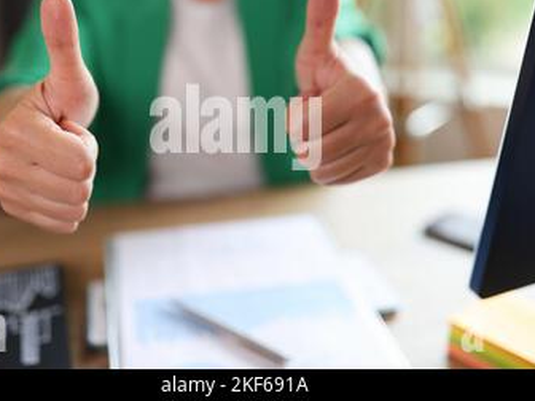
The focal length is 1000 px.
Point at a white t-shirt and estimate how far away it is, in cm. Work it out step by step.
Position in the image: (214, 77)
Edge pixels: (203, 196), (206, 0)
Size in the image = sqrt((206 - 203)^2 + (196 - 0)^2) = 196 px
Actual size: about 25.2 cm
Distance from the camera = focal length * actual size / size in the image = 1000 * 25.2 / 196 = 128.6 cm
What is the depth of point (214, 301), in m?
0.858
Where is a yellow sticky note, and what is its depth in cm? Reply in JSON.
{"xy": [519, 328], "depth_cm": 80.5}
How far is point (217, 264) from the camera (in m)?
0.934
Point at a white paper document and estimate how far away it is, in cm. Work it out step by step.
Position in the image: (241, 299)
Edge pixels: (107, 287), (384, 325)
Size in the image = sqrt((384 - 107)^2 + (325 - 287)^2) = 280 px
Actual size: about 24.2 cm
Distance from the camera = focal length * actual size / size in the image = 1000 * 24.2 / 280 = 86.4 cm
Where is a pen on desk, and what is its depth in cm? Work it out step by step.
Position in the image: (233, 334)
Edge pixels: (174, 301), (285, 363)
Size in the image = sqrt((285 - 174)^2 + (363 - 301)^2) = 127 px
Actual size: about 10.0 cm
Distance from the camera = focal length * actual size / size in the image = 1000 * 10.0 / 127 = 78.7 cm
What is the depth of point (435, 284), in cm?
92.3
